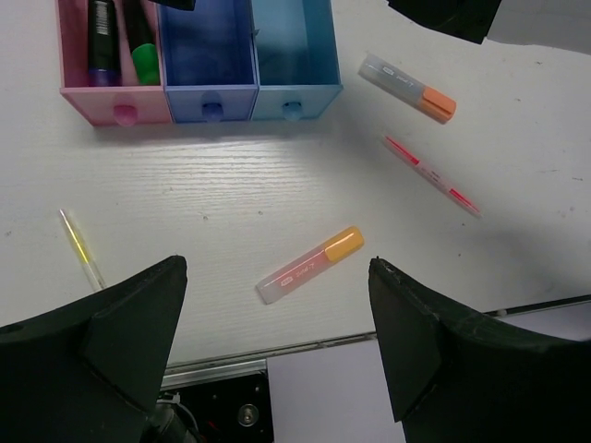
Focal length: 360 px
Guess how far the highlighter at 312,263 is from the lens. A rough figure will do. About 36 cm
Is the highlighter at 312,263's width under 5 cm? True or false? True
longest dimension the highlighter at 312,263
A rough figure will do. About 12 cm
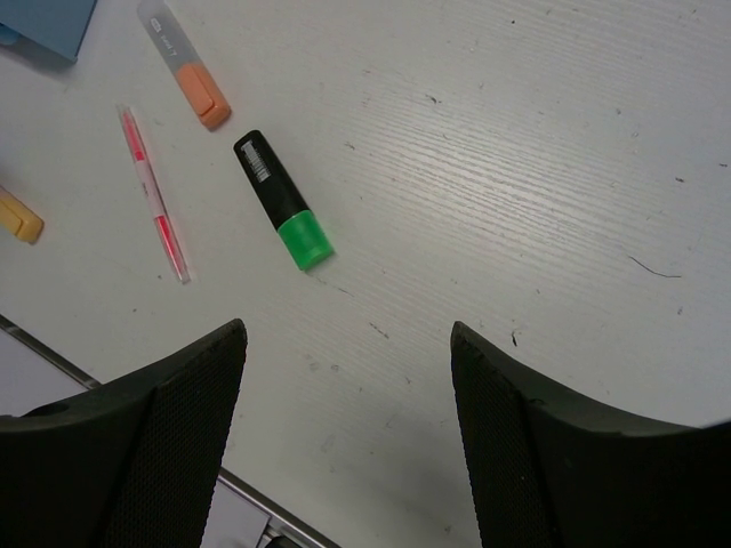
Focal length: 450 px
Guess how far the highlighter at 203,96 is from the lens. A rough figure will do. About 32 cm
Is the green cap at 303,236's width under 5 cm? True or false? True
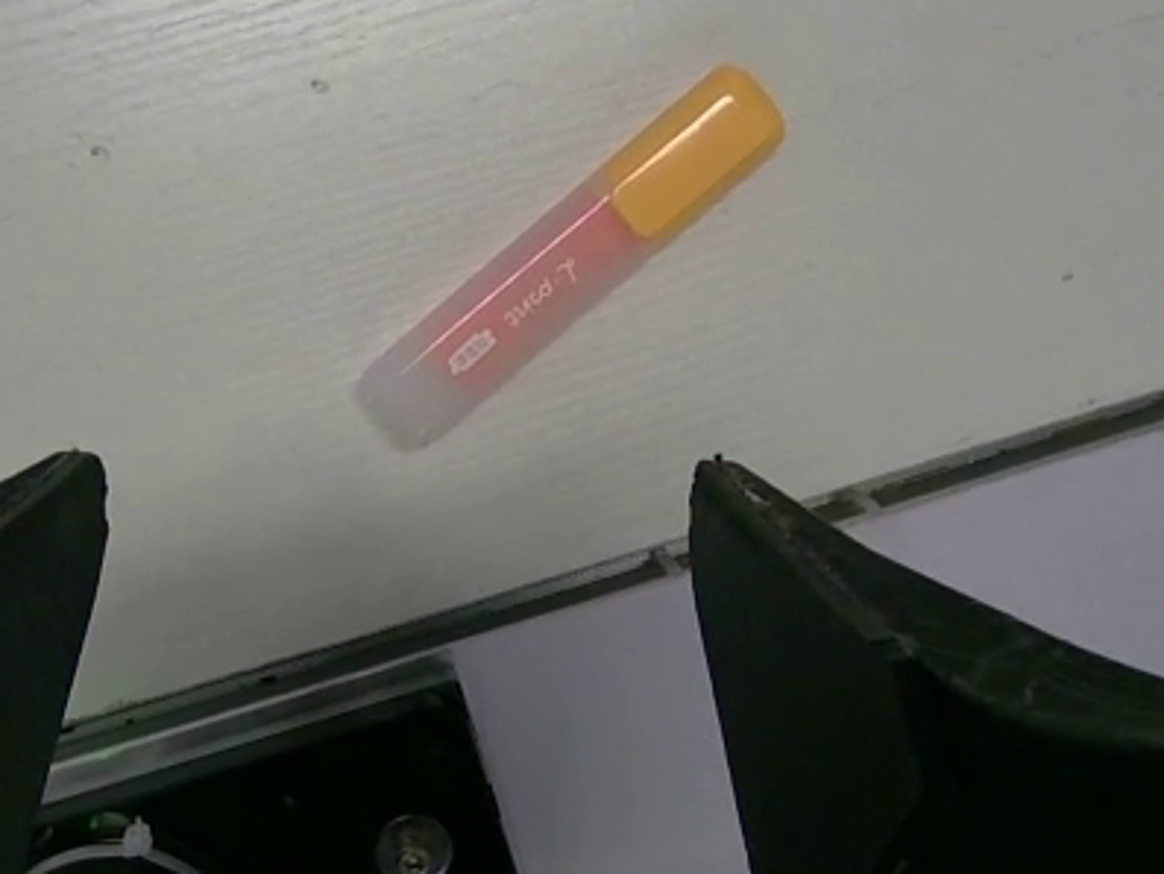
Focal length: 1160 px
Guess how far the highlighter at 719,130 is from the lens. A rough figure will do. About 27 cm
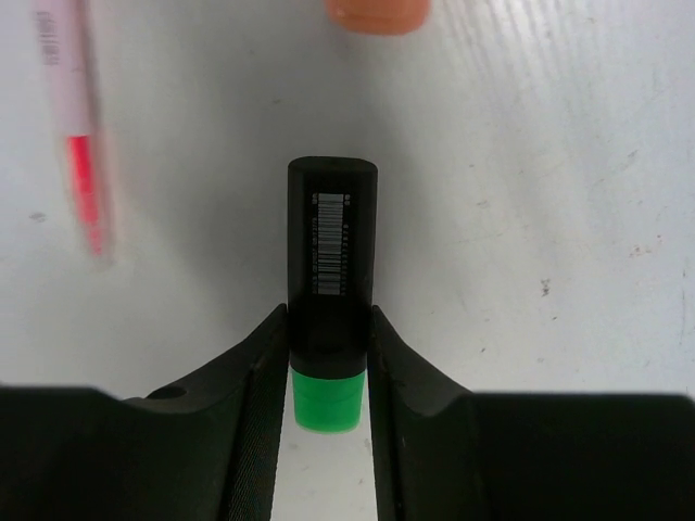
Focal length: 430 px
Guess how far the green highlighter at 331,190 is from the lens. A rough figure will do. About 11 cm
